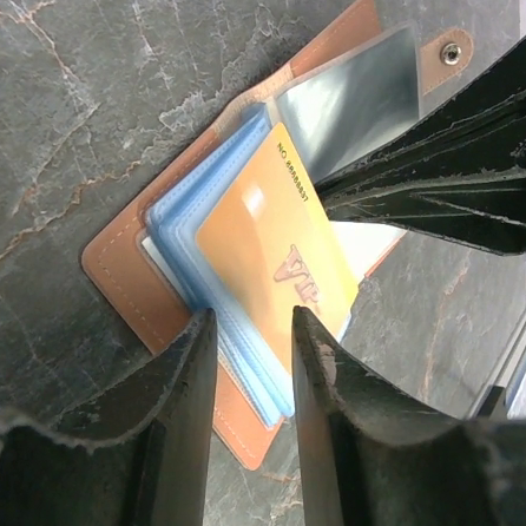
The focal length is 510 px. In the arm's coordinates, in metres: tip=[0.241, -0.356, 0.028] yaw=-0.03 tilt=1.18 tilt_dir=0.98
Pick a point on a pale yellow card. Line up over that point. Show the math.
Pale yellow card: pixel (267, 242)
Going straight down, the gripper lands at: (238, 318)
Offset right in the picture ≈ 0.012 m
Offset up in the picture ≈ 0.023 m
Picture right, in the arm's axes = (cos(yaw), sin(yaw)) = (cos(-0.03), sin(-0.03)) = (1.000, -0.030)
Picture up, in the arm's axes = (-sin(yaw), cos(yaw)) = (0.030, 1.000)
Move = offset right × picture right + offset up × picture up = 0.012 × (1.000, -0.030) + 0.023 × (0.030, 1.000) = (0.013, 0.023) m
Goal = tip + move = (0.241, -0.356) + (0.013, 0.023) = (0.254, -0.333) m
Length of the move = √(0.013² + 0.023²) = 0.026 m
Lined up before moving (within 0.02 m)? 0.026 ≥ 0.02, so no
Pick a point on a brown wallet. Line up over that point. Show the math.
Brown wallet: pixel (120, 269)
Going straight down, the gripper lands at: (238, 318)
Offset right in the picture ≈ -0.033 m
Offset up in the picture ≈ 0.015 m
Picture right, in the arm's axes = (cos(yaw), sin(yaw)) = (cos(-0.03), sin(-0.03)) = (1.000, -0.030)
Picture up, in the arm's axes = (-sin(yaw), cos(yaw)) = (0.030, 1.000)
Move = offset right × picture right + offset up × picture up = -0.033 × (1.000, -0.030) + 0.015 × (0.030, 1.000) = (-0.033, 0.016) m
Goal = tip + move = (0.241, -0.356) + (-0.033, 0.016) = (0.208, -0.340) m
Length of the move = √((-0.033)² + 0.016²) = 0.037 m
Lined up before moving (within 0.02 m)? 0.037 ≥ 0.02, so no
